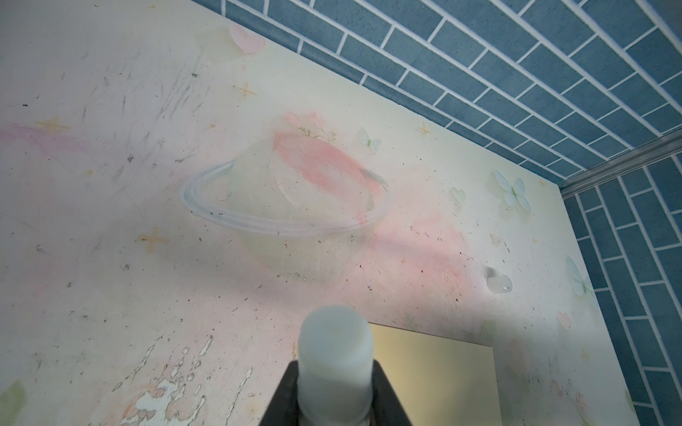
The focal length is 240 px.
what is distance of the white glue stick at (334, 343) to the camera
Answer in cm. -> 6.8 centimeters, roughly.
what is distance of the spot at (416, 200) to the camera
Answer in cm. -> 39.3 centimeters, roughly.
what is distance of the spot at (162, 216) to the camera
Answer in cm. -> 23.7 centimeters, roughly.
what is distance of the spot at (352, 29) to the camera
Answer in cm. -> 38.5 centimeters, roughly.
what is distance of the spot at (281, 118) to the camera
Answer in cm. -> 33.7 centimeters, roughly.
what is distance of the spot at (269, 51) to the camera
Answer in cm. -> 36.9 centimeters, roughly.
